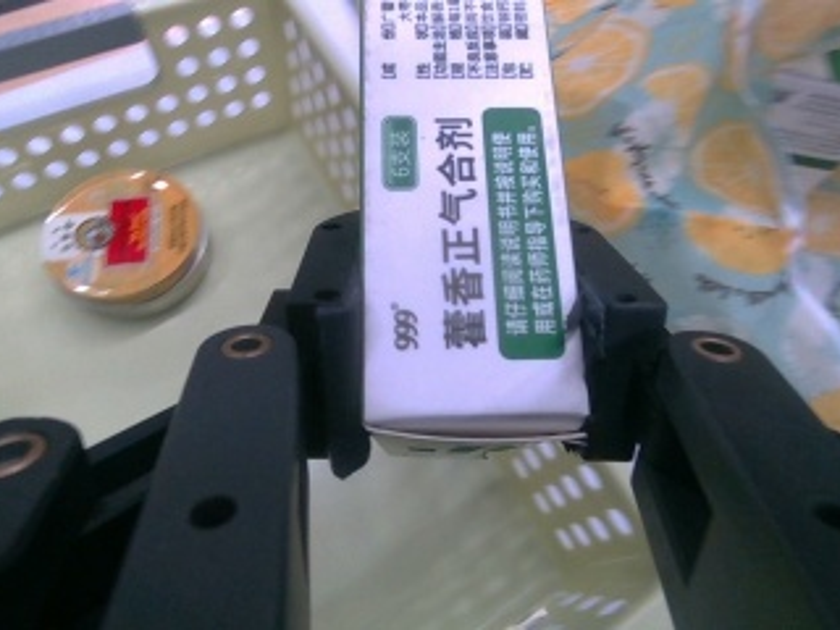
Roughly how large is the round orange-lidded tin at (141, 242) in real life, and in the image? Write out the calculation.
True size ≈ 7.0 cm
Opposite edges: (43, 242), (206, 242)
Size in pixels = 206 − 43 = 163 px
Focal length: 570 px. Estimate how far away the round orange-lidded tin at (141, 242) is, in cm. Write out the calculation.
Distance from the camera = focal length × true size ÷ size in pixels = 570 × 7.0 ÷ 163 = 24.5 cm
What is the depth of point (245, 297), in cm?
26.9
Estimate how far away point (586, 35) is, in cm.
23.6
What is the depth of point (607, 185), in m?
0.23
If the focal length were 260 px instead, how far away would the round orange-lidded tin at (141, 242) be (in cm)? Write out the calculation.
Distance from the camera = focal length × true size ÷ size in pixels = 260 × 7.0 ÷ 163 = 11.2 cm
